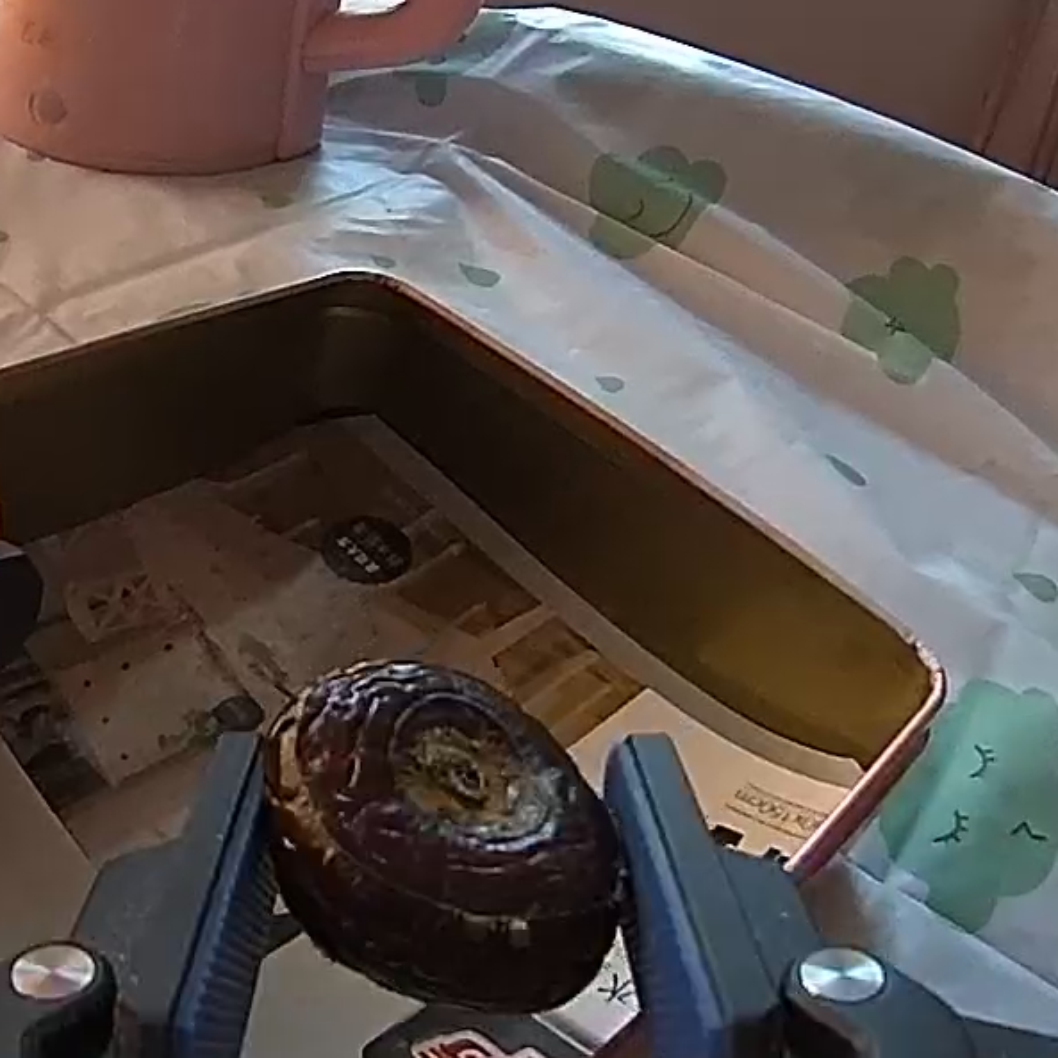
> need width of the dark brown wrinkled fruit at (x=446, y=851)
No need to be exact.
3 centimetres
